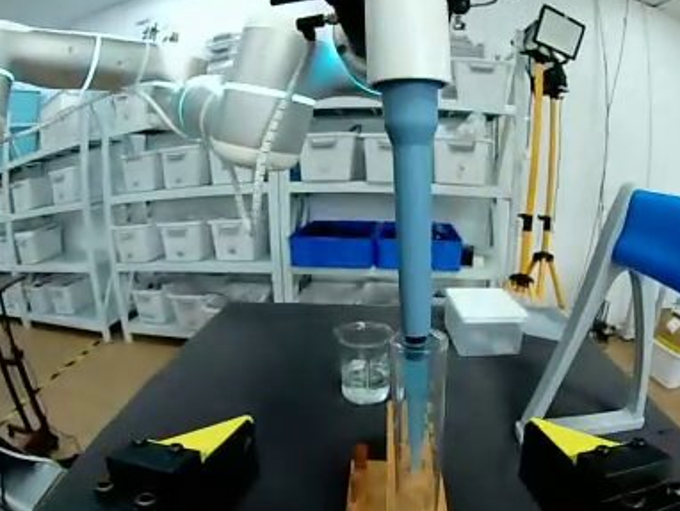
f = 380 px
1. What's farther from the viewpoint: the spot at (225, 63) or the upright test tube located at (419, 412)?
the spot at (225, 63)
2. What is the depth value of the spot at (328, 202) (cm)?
approximately 236.5 cm
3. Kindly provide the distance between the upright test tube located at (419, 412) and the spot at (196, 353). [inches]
approximately 19.8 in
